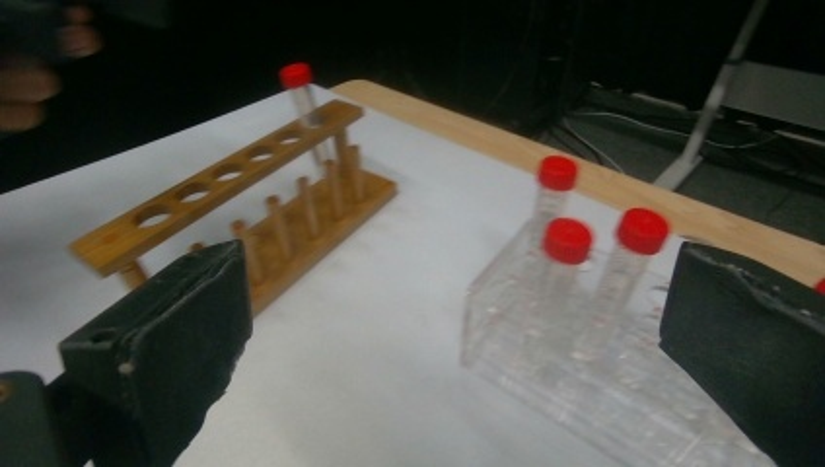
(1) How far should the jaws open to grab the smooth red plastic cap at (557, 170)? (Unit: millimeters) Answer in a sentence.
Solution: The smooth red plastic cap at (557, 170) has a width of 19 mm.
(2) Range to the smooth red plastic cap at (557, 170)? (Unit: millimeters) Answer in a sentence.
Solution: In camera coordinates, the smooth red plastic cap at (557, 170) has a depth of 221 mm.
